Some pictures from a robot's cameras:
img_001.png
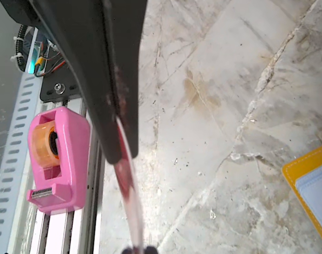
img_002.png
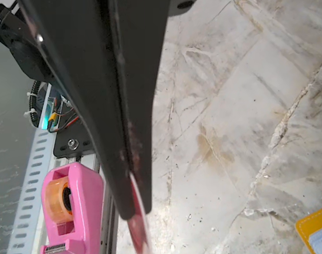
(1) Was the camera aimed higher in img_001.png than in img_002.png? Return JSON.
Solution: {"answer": "no"}
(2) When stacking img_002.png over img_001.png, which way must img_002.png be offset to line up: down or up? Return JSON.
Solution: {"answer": "up"}
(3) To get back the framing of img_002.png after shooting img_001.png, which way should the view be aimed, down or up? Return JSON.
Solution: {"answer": "up"}
